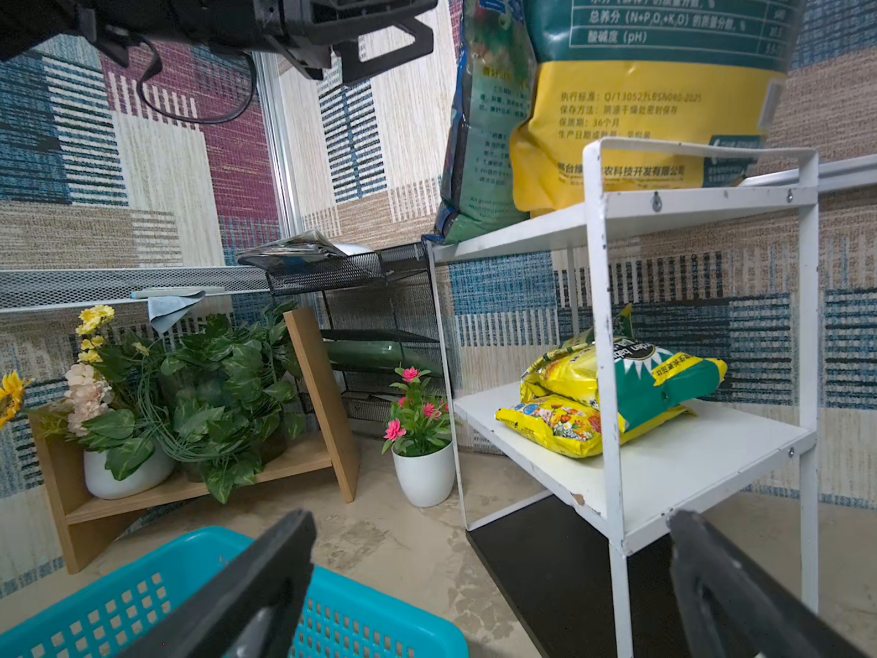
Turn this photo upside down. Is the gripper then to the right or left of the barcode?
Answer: right
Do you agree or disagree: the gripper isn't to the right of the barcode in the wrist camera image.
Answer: agree
